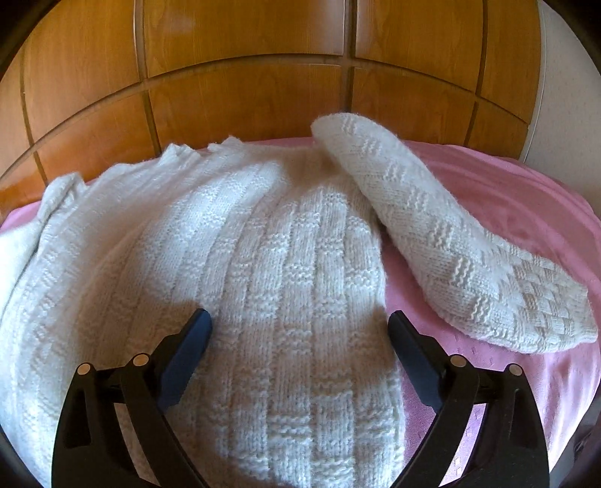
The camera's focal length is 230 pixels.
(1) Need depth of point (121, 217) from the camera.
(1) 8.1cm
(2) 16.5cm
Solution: 2
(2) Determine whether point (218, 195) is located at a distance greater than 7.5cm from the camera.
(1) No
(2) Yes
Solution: 2
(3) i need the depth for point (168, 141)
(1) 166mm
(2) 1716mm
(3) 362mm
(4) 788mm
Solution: 3
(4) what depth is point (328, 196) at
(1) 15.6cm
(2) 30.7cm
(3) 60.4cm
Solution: 1
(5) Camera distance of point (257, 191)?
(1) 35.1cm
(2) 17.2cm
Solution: 2
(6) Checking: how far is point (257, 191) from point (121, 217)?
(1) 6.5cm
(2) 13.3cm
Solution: 2
